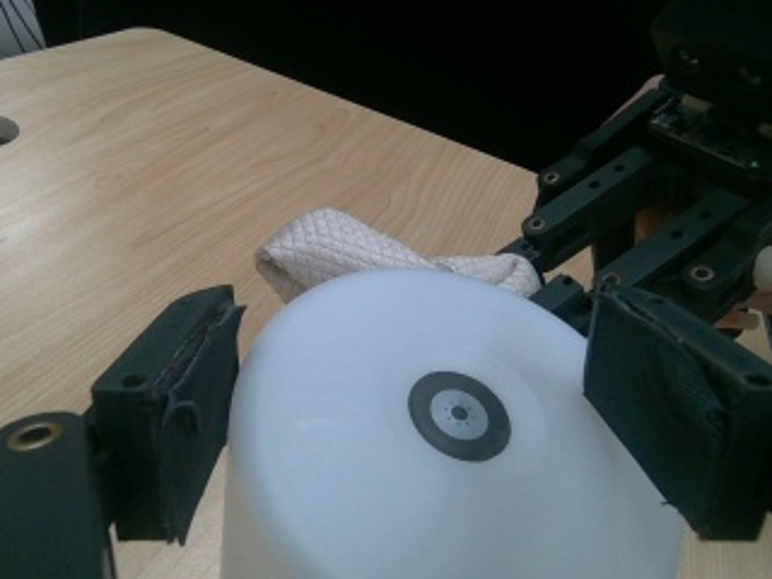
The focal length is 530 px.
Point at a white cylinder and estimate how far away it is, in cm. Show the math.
Location: (433, 464)
Endpoints: (230, 424), (604, 424)
Size in the image = 604 − 230 = 374 px
True size ≈ 6.2 cm
Distance from the camera = focal length × true size ÷ size in the image = 530 × 6.2 ÷ 374 = 8.8 cm
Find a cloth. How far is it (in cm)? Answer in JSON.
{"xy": [326, 247], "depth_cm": 13.7}
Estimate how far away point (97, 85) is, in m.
0.41
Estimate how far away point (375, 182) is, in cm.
38.6
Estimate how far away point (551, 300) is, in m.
0.15
